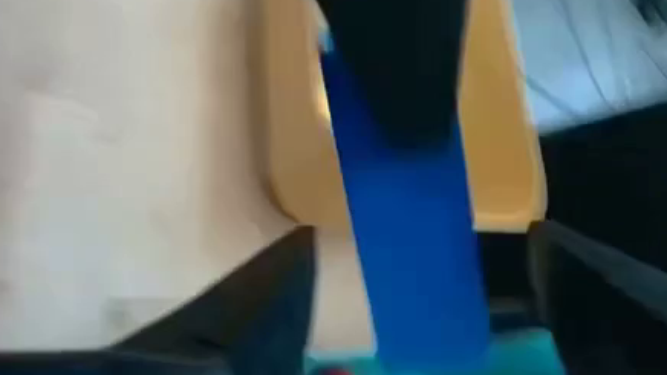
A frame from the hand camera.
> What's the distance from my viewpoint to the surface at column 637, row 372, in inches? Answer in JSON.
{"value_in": 2.5}
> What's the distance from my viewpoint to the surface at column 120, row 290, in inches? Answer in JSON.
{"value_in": 10.2}
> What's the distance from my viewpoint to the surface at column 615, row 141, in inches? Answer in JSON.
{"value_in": 50.7}
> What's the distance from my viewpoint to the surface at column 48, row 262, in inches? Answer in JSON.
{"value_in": 9.4}
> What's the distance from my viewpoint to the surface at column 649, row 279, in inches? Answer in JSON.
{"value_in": 2.9}
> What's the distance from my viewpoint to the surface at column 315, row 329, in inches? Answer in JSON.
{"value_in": 13.5}
